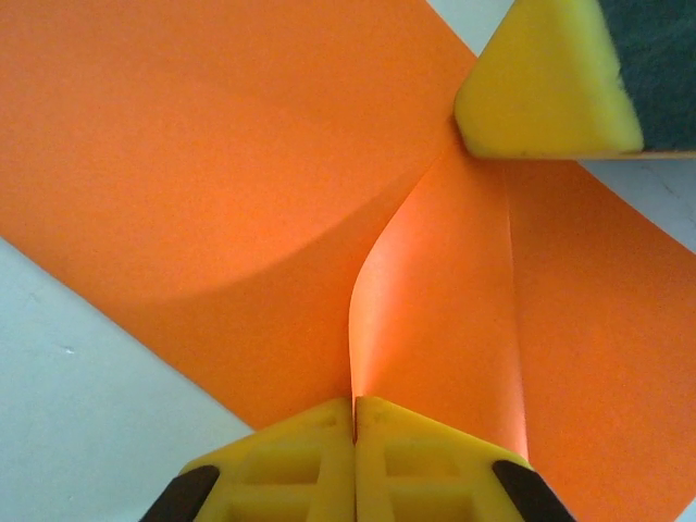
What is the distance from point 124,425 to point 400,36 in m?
0.104

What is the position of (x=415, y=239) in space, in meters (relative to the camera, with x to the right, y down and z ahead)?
(0.015, -0.005, 0.098)

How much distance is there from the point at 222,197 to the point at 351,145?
3.1 cm

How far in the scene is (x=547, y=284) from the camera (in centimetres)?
10.7

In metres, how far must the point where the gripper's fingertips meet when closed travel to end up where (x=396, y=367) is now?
0.015

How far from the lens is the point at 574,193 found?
0.109 m

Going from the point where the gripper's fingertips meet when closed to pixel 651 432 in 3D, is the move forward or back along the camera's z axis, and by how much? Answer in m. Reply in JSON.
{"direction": "forward", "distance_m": 0.020}

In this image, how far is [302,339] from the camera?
0.094 m

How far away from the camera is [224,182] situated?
9.0 cm

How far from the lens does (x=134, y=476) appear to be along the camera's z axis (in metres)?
0.086

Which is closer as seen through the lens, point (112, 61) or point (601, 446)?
point (112, 61)

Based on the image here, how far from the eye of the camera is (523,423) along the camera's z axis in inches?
4.13

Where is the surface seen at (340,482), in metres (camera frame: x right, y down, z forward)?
(-0.001, 0.031, 0.060)

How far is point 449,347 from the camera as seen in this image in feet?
0.328

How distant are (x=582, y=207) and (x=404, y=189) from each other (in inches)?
1.91

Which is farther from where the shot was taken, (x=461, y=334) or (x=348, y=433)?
(x=461, y=334)

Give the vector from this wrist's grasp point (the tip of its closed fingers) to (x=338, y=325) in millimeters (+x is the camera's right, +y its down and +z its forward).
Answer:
(-4, -20, 2)

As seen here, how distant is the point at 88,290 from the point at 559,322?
0.353 ft

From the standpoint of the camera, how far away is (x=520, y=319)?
0.344ft

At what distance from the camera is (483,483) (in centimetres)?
5.8

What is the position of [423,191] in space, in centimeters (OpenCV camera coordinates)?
(1.7, -1.6, 9.9)

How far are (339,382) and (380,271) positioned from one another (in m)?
0.026

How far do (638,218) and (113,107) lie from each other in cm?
13.0

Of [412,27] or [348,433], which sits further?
[412,27]

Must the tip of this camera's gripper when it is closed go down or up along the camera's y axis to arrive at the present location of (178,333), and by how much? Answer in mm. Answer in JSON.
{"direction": "up", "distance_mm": 20}
